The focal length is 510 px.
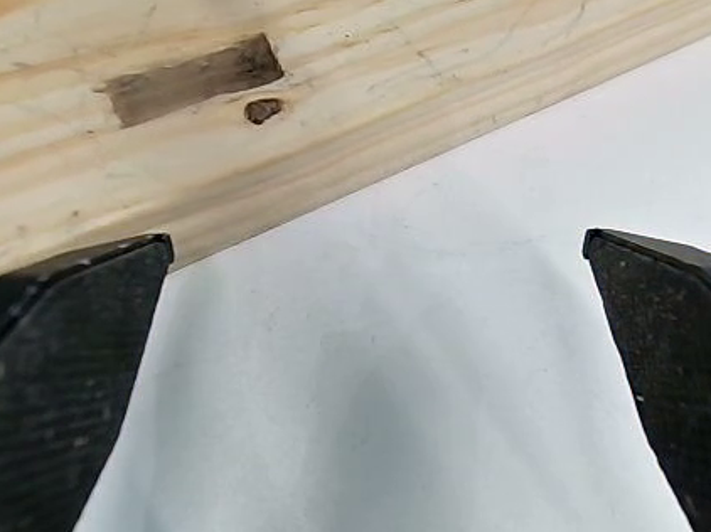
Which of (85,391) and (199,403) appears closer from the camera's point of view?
(85,391)

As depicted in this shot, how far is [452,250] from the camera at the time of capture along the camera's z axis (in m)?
0.133

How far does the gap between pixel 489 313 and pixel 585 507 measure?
0.045 metres

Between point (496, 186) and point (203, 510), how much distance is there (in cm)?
10.5

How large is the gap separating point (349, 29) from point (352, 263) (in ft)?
0.192

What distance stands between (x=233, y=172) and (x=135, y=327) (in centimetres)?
3.8

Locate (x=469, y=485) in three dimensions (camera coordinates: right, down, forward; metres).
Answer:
(0.025, 0.047, 0.114)

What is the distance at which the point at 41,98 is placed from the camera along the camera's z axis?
11.2 cm

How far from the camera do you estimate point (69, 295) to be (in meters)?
0.070

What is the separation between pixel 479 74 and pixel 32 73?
0.102 metres

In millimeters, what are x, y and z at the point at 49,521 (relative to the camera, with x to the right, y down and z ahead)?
(-38, 32, 68)

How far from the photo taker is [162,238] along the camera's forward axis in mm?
100

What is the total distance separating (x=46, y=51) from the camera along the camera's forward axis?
0.116 meters

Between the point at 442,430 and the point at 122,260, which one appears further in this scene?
the point at 442,430

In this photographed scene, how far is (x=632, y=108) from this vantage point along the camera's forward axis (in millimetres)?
150

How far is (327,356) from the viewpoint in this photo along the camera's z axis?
0.123 m

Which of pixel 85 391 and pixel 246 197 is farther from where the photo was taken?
pixel 246 197

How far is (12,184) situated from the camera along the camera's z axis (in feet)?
0.342

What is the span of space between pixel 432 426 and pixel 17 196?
99mm

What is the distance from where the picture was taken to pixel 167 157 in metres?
0.108

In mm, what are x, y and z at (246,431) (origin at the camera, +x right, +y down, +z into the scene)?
(-24, 36, 116)

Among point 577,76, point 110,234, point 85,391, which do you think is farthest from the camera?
point 577,76

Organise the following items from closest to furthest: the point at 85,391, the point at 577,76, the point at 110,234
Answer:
the point at 85,391 < the point at 110,234 < the point at 577,76
